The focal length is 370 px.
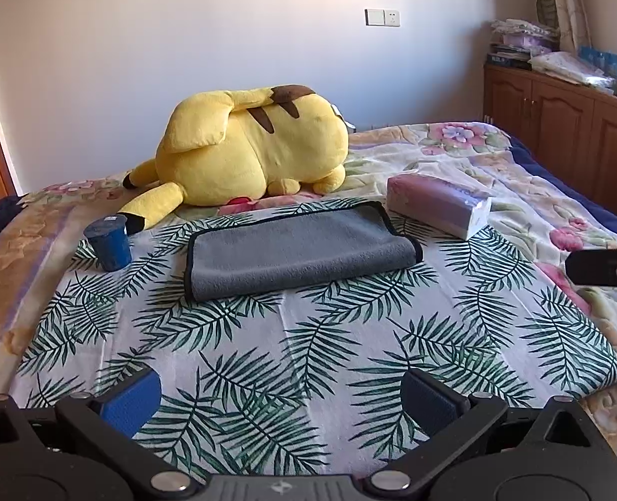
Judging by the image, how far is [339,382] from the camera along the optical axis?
0.318 m

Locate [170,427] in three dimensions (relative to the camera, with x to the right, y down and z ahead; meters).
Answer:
(-0.117, 0.149, 0.276)

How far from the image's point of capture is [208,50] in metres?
1.447

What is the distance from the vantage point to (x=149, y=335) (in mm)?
376

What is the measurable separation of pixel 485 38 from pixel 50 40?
7.045 ft

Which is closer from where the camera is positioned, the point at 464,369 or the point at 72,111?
the point at 464,369

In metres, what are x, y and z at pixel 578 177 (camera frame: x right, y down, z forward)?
(1.126, -0.333, 1.231)

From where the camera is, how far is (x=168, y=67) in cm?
144.7

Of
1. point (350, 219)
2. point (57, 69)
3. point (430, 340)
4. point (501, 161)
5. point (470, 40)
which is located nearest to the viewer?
point (430, 340)

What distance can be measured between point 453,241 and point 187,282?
0.375 m

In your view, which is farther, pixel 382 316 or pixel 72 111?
pixel 72 111

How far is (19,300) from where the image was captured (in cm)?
45.0

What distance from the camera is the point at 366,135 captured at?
3.283 feet

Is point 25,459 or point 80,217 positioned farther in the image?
point 80,217

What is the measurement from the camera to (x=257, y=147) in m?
0.696

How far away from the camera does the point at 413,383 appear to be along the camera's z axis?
12.3 cm

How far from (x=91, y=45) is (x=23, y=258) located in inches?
51.22

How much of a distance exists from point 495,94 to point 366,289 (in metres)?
1.770

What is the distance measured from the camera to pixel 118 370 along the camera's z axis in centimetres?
33.0

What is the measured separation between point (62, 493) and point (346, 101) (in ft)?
6.005

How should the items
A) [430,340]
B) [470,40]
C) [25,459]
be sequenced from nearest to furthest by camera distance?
[25,459], [430,340], [470,40]

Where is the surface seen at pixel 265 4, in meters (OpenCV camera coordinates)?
(-0.167, -1.104, 1.392)

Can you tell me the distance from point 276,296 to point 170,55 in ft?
4.841
